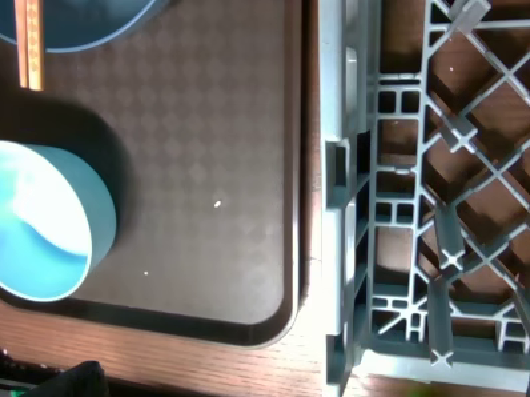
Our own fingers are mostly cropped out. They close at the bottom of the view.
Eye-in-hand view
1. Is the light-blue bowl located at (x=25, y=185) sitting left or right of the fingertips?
Easy: left.
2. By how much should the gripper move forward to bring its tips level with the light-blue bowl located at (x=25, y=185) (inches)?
Roughly 10.0 in ahead of the tips.
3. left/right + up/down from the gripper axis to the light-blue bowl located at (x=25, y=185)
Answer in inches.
The gripper should go 8.9 in left and 1.3 in down.
